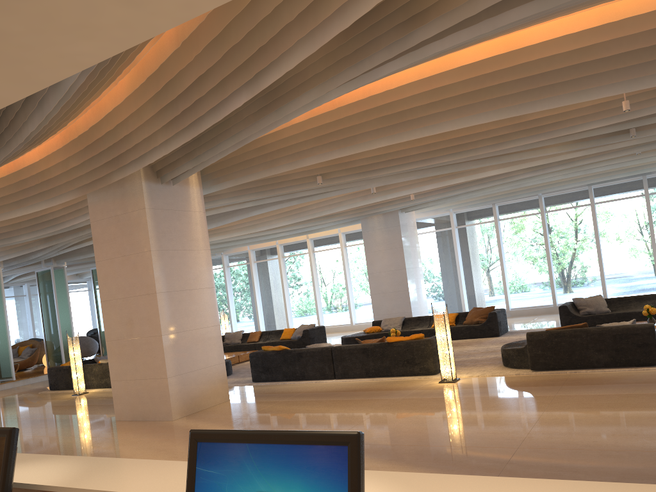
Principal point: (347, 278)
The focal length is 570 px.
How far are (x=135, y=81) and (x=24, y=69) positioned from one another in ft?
13.1

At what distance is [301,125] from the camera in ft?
26.1

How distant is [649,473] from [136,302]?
700 centimetres

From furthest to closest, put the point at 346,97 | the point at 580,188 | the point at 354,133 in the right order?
the point at 580,188 > the point at 354,133 > the point at 346,97

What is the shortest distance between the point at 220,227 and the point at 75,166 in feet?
27.3

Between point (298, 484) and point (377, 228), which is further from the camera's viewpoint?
point (377, 228)

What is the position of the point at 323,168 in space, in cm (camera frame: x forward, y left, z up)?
(1017, 43, 198)

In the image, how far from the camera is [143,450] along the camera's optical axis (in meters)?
6.75

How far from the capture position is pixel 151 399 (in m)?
8.45

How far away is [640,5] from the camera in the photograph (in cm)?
567

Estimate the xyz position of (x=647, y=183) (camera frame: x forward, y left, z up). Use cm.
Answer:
(1539, -812, 258)

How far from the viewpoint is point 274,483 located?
54.6 inches

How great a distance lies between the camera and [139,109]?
6478mm

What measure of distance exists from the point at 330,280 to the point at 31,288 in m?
13.5

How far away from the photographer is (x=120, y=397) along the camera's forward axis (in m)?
8.79

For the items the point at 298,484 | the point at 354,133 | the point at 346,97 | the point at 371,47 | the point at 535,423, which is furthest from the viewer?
the point at 354,133

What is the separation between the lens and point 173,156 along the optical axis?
7952 millimetres

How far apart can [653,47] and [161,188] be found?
22.1 ft

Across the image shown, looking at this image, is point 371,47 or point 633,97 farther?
point 633,97

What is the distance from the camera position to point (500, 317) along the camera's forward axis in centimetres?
1301

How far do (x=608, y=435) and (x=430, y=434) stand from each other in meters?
1.67

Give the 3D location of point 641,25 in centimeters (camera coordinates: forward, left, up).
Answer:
(592, -306, 264)

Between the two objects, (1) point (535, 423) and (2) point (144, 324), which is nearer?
(1) point (535, 423)
